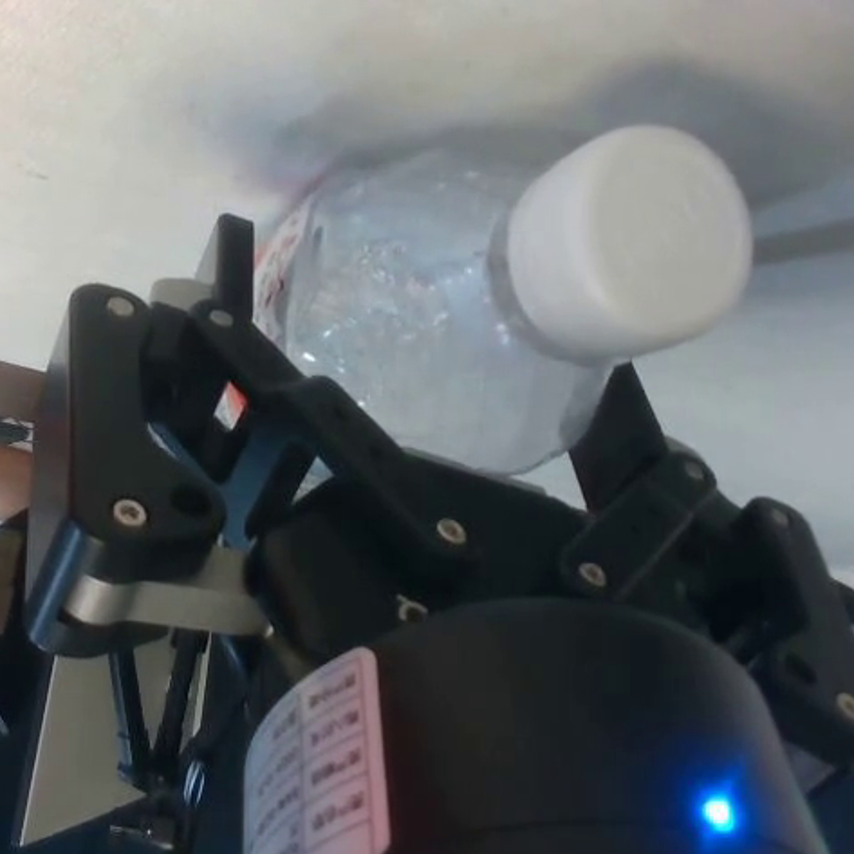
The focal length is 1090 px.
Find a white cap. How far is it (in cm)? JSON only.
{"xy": [631, 235], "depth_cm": 15.4}
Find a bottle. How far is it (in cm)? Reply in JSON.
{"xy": [473, 297], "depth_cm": 18.7}
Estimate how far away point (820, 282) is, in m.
0.250
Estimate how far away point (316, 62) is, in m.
0.191
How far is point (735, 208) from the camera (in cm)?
16.0
